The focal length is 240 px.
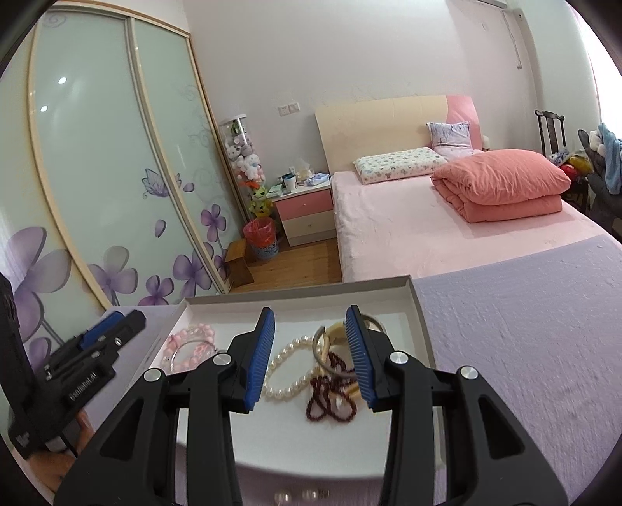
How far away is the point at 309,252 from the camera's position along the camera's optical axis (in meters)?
1.842

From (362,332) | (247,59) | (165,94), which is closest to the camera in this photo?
(362,332)

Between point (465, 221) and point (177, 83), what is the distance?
206.2 cm

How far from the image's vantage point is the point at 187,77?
4.508ft

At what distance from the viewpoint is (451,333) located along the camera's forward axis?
0.205 metres

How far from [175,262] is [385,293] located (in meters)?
1.279

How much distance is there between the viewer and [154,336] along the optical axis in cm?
31.3

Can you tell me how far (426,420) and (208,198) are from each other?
5.946 feet

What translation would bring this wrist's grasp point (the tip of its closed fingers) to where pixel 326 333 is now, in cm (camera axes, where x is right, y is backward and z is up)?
(1.3, -8.0, -3.7)

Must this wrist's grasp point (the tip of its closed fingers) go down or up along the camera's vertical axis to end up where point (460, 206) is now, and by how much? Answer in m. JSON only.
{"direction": "up", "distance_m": 0.256}

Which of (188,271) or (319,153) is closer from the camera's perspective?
(188,271)

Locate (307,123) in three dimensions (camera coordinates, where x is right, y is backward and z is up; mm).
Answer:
(-28, -1780, 1062)

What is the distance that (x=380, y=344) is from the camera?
8.6 cm

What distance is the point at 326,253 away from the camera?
1.766 meters

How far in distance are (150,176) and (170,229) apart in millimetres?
329

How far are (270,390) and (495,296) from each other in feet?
0.892

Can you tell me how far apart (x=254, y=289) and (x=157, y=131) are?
121.5 cm

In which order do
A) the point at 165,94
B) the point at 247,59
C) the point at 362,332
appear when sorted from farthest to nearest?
1. the point at 247,59
2. the point at 165,94
3. the point at 362,332

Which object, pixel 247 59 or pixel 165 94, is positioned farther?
pixel 247 59

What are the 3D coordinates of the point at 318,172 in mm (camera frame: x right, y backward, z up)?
(64, -1983, 692)

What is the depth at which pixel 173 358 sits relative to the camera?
25.2 centimetres

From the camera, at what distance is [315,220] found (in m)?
1.847

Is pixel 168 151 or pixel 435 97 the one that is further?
pixel 435 97

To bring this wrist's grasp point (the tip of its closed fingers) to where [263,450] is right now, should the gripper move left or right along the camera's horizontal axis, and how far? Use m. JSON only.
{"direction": "left", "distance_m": 0.041}

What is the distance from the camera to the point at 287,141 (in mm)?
1864

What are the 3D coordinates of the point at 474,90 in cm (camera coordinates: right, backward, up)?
(149.3, -142.2, 147.9)

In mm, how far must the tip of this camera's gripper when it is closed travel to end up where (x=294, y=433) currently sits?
122
